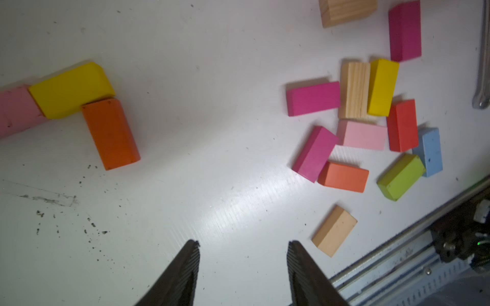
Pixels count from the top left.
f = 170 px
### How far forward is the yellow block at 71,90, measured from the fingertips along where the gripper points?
Still 9.8 centimeters.

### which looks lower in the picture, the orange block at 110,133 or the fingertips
The fingertips are lower in the picture.

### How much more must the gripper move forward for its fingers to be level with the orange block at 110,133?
9.0 centimeters along the approach axis.

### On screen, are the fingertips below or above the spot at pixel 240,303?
In the picture, the fingertips are above the spot at pixel 240,303.

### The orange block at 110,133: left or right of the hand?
Left, I think.

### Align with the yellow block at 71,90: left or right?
Left, I think.

